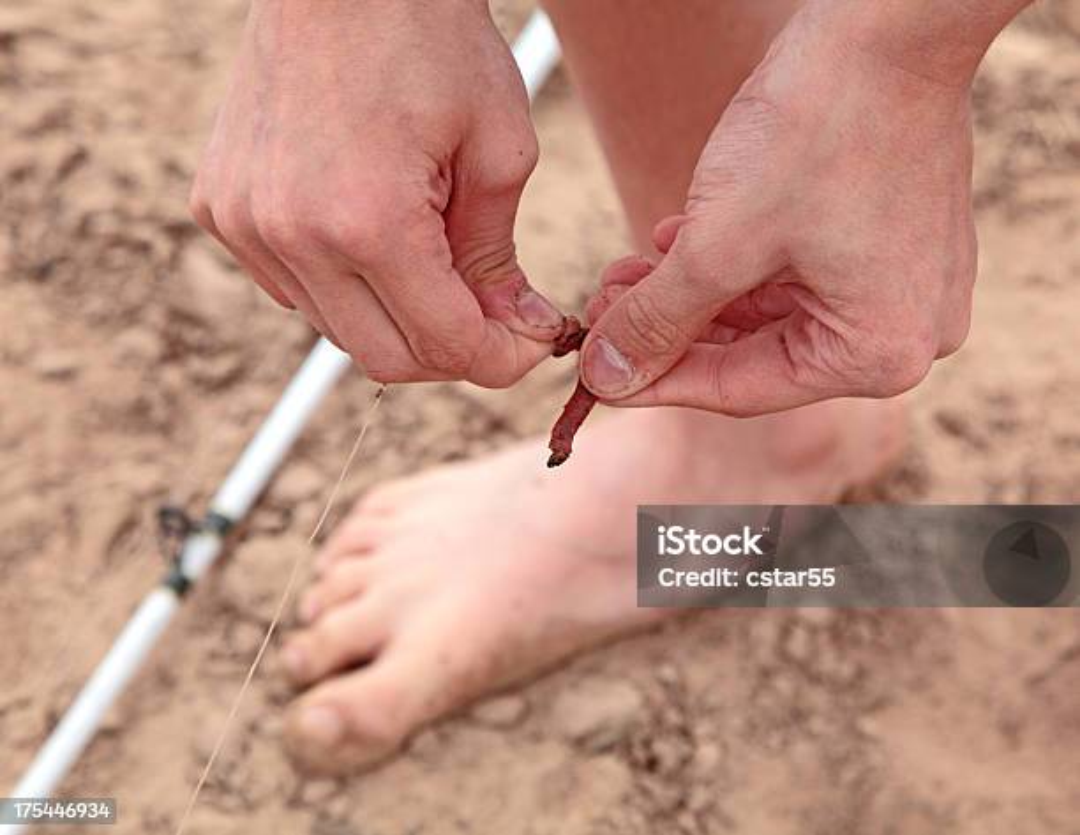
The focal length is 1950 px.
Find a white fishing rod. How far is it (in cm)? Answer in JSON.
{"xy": [226, 514], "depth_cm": 85.4}
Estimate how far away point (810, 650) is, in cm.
83.8
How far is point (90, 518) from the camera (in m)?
0.87
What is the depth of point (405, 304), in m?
0.60
